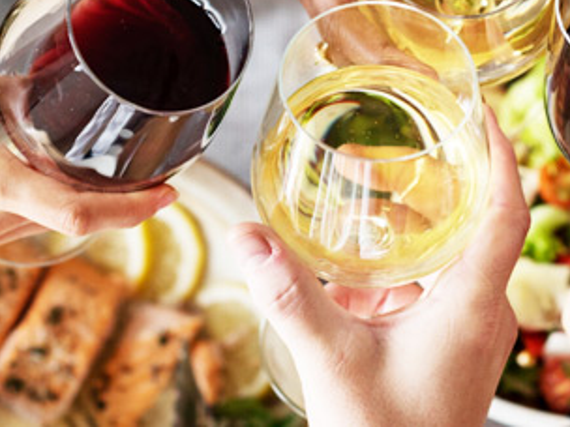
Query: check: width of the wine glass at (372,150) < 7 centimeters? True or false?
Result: false
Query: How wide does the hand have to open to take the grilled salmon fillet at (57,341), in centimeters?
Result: roughly 4.3 centimeters
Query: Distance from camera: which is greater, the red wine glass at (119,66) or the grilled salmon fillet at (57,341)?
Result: the grilled salmon fillet
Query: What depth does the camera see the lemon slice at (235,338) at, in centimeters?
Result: roughly 94.1 centimeters
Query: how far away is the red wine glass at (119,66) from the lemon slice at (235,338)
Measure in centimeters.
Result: roughly 25.7 centimeters
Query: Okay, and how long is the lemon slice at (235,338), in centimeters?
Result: roughly 6.1 centimeters
